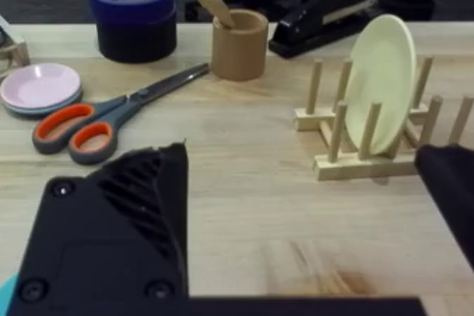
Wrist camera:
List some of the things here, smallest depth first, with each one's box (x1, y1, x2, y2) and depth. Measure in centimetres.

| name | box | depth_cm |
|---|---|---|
| cream plate | [345, 15, 417, 154] | 41.2 |
| wooden dish rack | [294, 56, 474, 180] | 42.3 |
| orange-handled scissors | [32, 64, 210, 165] | 46.4 |
| pink bowl | [0, 63, 81, 109] | 52.2 |
| wooden cup | [211, 8, 268, 81] | 52.8 |

